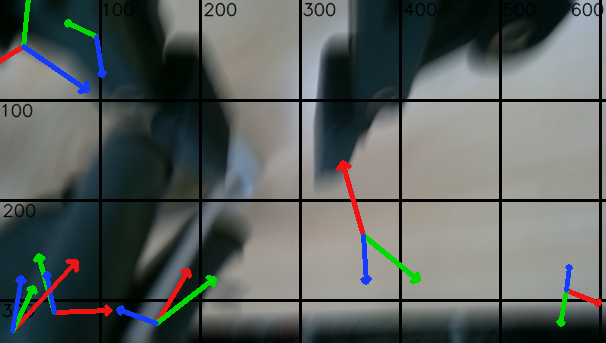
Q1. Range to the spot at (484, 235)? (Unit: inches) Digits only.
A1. 9.7

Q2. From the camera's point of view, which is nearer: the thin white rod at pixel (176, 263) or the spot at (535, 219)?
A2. thin white rod at pixel (176, 263)

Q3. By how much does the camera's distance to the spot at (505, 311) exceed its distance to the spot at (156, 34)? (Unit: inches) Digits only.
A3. 9.6

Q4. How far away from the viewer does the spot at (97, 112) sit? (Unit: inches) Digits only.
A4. 9.5

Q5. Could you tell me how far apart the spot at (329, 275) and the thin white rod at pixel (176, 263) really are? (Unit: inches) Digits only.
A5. 8.5

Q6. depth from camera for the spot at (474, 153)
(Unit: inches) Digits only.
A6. 7.8

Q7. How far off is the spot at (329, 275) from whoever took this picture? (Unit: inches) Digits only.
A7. 13.2

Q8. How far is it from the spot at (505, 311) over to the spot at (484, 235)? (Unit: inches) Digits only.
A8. 5.0

